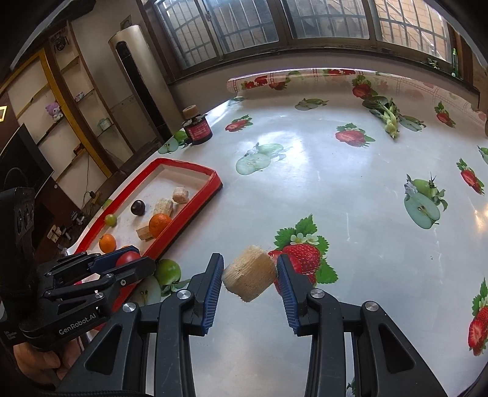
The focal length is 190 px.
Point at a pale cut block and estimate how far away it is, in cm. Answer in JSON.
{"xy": [251, 273], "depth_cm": 10.4}
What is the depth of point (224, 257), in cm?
20.6
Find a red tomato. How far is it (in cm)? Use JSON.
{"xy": [129, 255], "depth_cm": 15.5}
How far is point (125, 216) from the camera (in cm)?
31.8
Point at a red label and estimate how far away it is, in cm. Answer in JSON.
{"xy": [199, 131], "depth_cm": 39.8}
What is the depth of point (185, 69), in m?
1.56
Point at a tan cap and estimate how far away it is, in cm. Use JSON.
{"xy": [190, 112], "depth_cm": 36.4}
